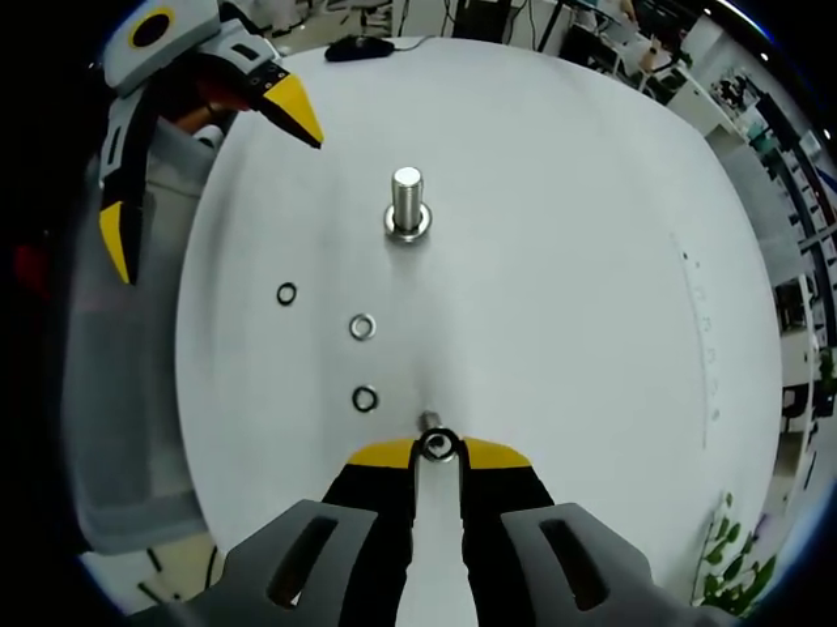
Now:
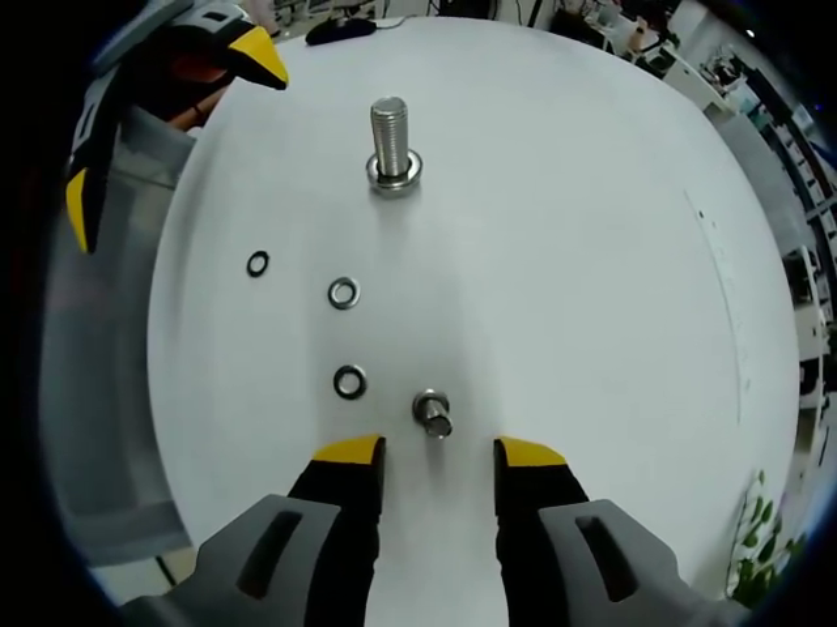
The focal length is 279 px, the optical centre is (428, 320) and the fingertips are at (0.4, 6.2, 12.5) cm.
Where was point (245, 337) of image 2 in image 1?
[275, 357]
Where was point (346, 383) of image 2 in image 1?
[362, 399]
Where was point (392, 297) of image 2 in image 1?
[403, 331]
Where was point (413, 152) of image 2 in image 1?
[425, 205]
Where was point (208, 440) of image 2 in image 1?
[236, 444]
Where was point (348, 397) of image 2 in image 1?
[363, 411]
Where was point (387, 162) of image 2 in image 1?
[403, 219]
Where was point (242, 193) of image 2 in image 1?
[268, 223]
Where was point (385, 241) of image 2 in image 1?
[398, 283]
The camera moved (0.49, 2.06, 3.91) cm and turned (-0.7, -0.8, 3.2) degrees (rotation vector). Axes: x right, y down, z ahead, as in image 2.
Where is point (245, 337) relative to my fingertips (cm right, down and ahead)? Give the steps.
Match in image 1: (275, 357)
Lens distortion: too large to triangulate
Estimated depth ≈ 14.7 cm
Right of the camera ≈ -11.5 cm
Down from the camera ≈ 1.1 cm
Offset = (right, down, depth) − fingertips = (-11.5, 1.1, 14.7) − (0.4, 6.2, 12.5) = (-11.9, -5.1, 2.2) cm
Between the fingers? no
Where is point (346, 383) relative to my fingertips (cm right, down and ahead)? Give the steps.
Match in image 1: (362, 399)
Lens distortion: small
Corrected for the turn = (362, 399) rotated by (0.7, 0.8, -3.2) degrees = (371, 399)
Parallax in x = 371 − 346 = 25 px
Pixels from centre = 371 − 428 = -57 px
Depth = (focal length × move right − pixels from centre × move ahead) ÷ parallax = (279 × 0.49 − (-57) × 3.91) ÷ 25 = (136.71 − (-222.87)) ÷ 25 = 359.58 ÷ 25 = 14.4 cm
Right of the camera ≈ -4.4 cm
Down from the camera ≈ 3.4 cm
Offset = (right, down, depth) − fingertips = (-4.4, 3.4, 14.4) − (0.4, 6.2, 12.5) = (-4.8, -2.8, 1.9) cm
Between the fingers? no
